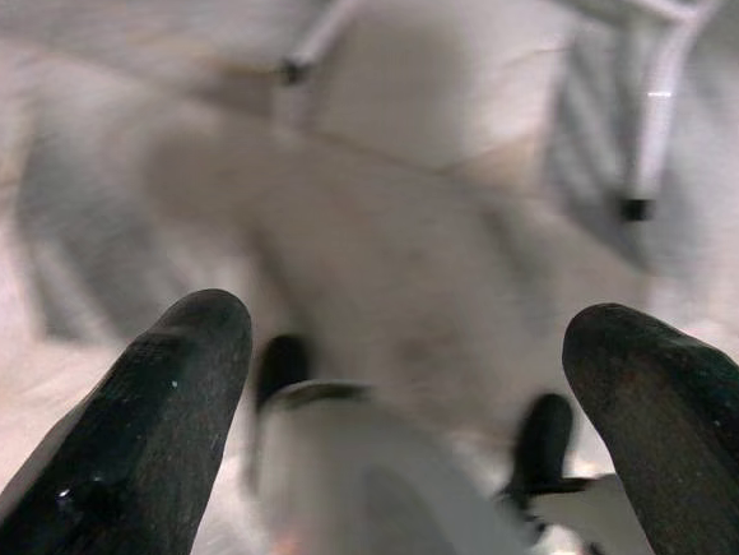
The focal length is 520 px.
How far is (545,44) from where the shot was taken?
2.237 ft

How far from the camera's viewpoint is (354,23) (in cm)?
63.9

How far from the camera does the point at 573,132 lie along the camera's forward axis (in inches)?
27.03

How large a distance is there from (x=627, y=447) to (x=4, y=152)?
2.312 feet

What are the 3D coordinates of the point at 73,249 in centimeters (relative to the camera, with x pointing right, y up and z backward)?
(-34.2, 3.3, -59.4)

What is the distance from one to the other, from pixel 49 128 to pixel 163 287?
0.741 feet

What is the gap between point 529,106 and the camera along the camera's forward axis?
0.678 m

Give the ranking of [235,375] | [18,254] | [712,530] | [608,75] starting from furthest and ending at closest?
[608,75]
[18,254]
[235,375]
[712,530]

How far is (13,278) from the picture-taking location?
585mm

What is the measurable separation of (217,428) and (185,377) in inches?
0.59

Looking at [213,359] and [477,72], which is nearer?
[213,359]

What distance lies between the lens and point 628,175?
69.6cm

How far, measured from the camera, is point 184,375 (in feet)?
0.226

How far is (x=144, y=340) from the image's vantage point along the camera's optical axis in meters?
0.075

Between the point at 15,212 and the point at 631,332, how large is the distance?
26.72 inches

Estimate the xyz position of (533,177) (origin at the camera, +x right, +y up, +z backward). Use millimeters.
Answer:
(219, 133, -679)

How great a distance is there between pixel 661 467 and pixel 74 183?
2.180 ft

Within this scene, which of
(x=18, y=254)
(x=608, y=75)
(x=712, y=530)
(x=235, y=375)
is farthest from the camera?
(x=608, y=75)

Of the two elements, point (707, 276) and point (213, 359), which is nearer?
point (213, 359)

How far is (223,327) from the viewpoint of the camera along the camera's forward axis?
86 millimetres

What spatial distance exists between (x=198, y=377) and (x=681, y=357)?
68 mm

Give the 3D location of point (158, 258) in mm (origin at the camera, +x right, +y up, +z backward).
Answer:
(-247, 23, -607)

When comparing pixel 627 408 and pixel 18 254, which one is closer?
pixel 627 408
